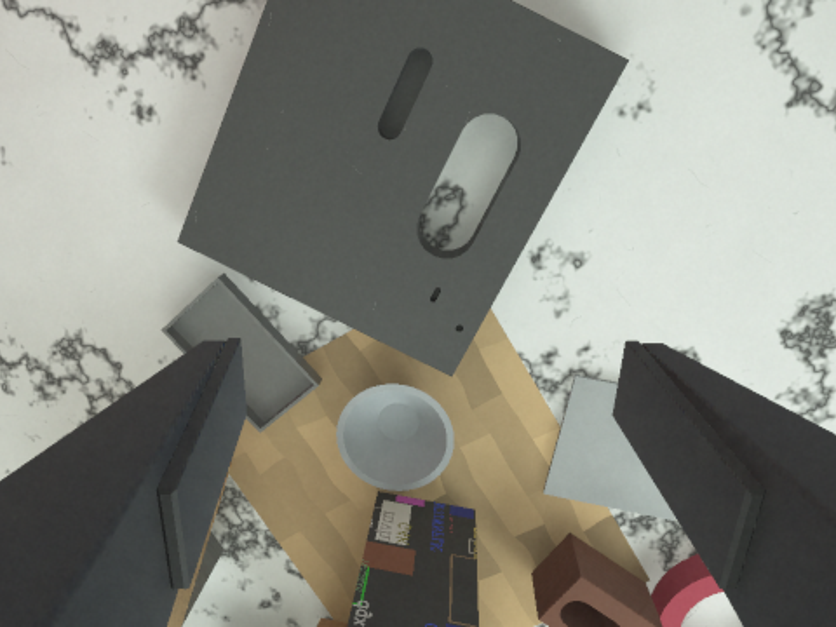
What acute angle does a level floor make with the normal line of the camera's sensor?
approximately 73°
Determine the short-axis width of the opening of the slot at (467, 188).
approximately 1.5 in
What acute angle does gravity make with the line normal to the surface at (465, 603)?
approximately 90°
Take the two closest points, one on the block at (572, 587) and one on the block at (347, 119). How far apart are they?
approximately 6.2 in
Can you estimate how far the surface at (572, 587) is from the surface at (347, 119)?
approximately 13.4 in
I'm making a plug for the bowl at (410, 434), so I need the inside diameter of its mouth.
approximately 2.8 in
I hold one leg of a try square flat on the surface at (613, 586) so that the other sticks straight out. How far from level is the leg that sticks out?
approximately 1°
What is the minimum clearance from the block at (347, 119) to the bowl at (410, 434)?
approximately 0.7 in
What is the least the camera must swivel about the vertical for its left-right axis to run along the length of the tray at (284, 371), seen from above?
approximately 49°
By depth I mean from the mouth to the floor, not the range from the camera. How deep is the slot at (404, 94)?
approximately 0.7 in
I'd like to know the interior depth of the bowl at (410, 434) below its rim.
approximately 1.0 in
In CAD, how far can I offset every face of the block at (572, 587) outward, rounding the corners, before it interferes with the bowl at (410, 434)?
approximately 4.5 in
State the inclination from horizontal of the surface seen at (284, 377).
approximately 0°
